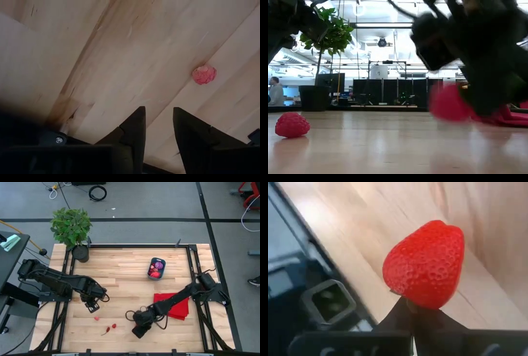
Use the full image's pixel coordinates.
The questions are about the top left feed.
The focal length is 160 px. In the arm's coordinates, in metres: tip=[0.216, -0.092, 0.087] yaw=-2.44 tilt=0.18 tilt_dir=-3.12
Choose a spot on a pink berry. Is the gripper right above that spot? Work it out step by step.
Pink berry: pixel (203, 75)
Spot straight below the gripper: (142, 68)
Offset right in the picture ~ 0.075 m
Offset up in the picture ~ -0.006 m
Picture right, in the arm's axes = (cos(yaw), sin(yaw)) = (cos(-2.44), sin(-2.44)) = (-0.764, -0.645)
Picture up, in the arm's axes = (-sin(yaw), cos(yaw)) = (0.645, -0.764)
Move = offset right * picture right + offset up * picture up = 0.075 * (-0.764, -0.645) + (-0.006) * (0.645, -0.764) = (-0.061, -0.044) m
New position = tip + move = (0.216, -0.092) + (-0.061, -0.044) = (0.155, -0.136) m
Distance to move = sqrt((-0.061)**2 + (-0.044)**2) = 0.075 m
Lined up (within 0.02 m)? 0.075 >= 0.02, so no
